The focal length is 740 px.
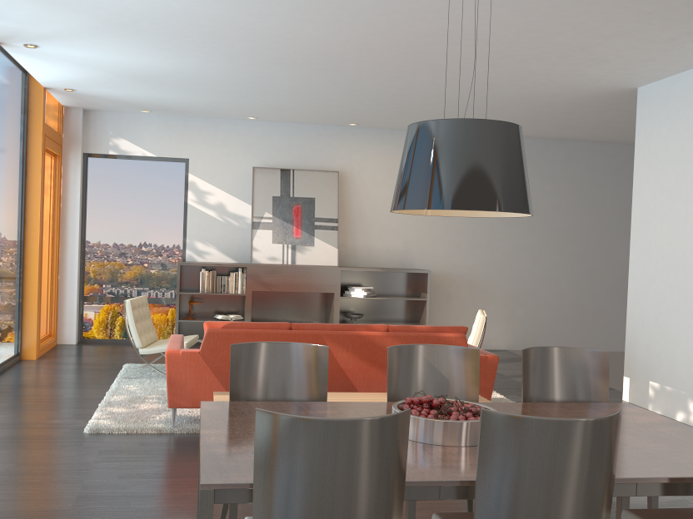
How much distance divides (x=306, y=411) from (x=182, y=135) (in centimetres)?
747

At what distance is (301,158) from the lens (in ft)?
34.1

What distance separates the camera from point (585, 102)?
833 centimetres

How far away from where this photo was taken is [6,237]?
25.2 ft

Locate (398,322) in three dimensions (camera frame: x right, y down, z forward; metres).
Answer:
(0.73, 0.88, 10.39)

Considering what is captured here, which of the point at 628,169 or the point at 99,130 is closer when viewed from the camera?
the point at 99,130

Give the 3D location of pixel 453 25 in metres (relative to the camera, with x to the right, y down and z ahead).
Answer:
(0.80, -1.76, 5.61)

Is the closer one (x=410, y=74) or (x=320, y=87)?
(x=410, y=74)

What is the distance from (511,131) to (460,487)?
132cm

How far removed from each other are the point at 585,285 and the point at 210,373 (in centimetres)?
741

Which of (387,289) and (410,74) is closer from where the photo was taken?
(410,74)

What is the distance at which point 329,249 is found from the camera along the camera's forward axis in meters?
10.2

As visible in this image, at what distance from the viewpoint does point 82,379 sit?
736cm

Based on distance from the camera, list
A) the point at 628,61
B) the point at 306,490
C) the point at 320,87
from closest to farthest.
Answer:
1. the point at 306,490
2. the point at 628,61
3. the point at 320,87

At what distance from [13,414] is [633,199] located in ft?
20.0

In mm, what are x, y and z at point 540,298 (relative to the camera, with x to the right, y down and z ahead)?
(2895, 578, 11131)

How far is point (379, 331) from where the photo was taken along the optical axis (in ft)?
18.8

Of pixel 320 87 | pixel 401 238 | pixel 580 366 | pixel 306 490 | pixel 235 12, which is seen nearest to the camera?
pixel 306 490

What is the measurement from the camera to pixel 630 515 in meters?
2.85

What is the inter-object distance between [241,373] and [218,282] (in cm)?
626

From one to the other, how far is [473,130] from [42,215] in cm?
703

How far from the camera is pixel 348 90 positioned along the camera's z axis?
8.04 meters

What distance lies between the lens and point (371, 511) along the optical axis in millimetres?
2172
